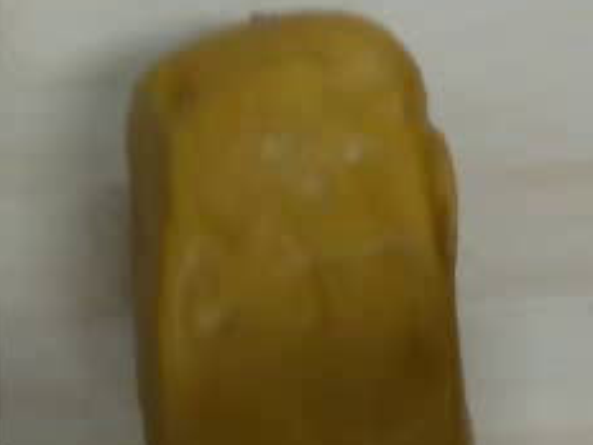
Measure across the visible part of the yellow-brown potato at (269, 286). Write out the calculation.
Real span ~ 4.8 cm
Edge pixels: (136, 295), (452, 276)
Span in pixels = sqrt((452 - 136)**2 + (295 - 276)**2) = 317 px
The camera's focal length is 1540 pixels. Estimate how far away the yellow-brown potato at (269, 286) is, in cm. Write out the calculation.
Distance from the camera = focal length * real span / span in pixels = 1540 * 4.8 / 317 = 23.3 cm
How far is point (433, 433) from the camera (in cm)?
23.0
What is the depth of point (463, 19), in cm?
28.5
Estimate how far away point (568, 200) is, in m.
0.278
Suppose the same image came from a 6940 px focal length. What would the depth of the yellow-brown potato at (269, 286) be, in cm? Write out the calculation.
Distance from the camera = focal length * real span / span in pixels = 6940 * 4.8 / 317 = 105.1 cm
